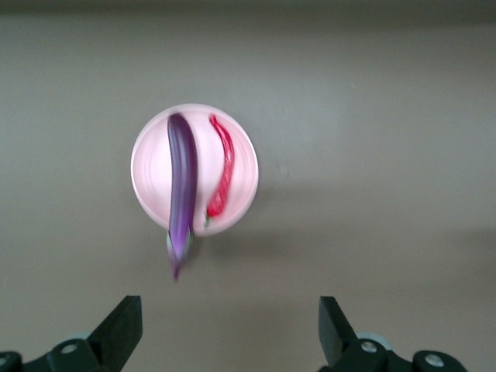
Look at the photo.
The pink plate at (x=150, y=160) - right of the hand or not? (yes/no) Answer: no
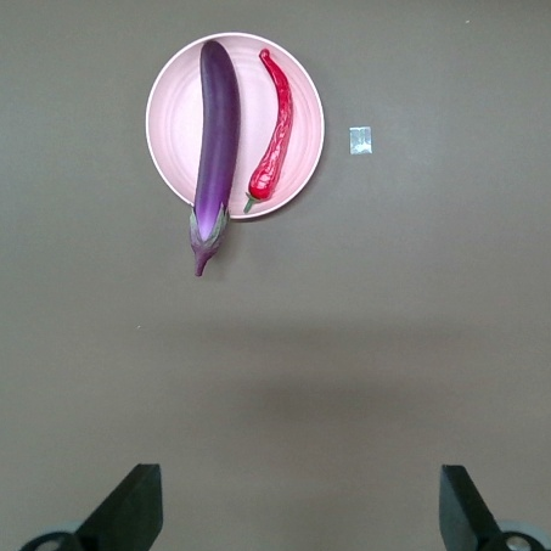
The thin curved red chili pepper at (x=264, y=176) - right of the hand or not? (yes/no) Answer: no
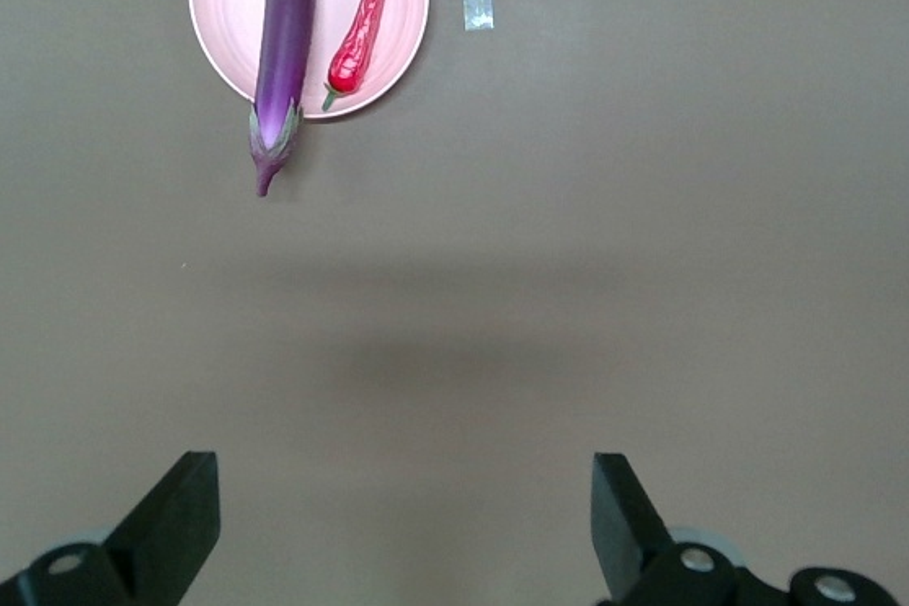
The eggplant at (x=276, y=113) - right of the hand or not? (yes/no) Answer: no
